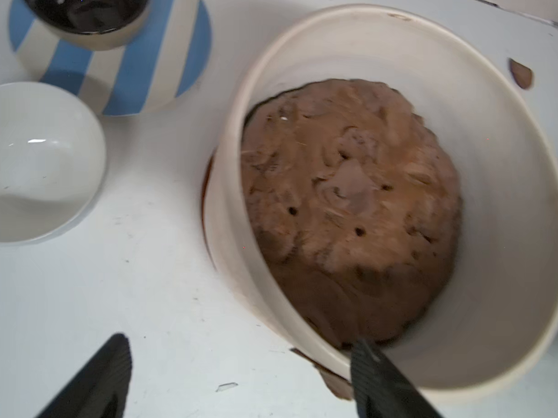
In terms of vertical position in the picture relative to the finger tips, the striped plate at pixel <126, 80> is further up.
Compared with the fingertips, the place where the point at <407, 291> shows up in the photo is higher.
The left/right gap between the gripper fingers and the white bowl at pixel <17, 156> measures 19.6 cm to the left.
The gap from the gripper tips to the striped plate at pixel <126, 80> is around 29.1 cm.
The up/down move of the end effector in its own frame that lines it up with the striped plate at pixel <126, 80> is 2.7 cm up.
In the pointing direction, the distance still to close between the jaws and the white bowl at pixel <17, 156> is 18.2 cm.
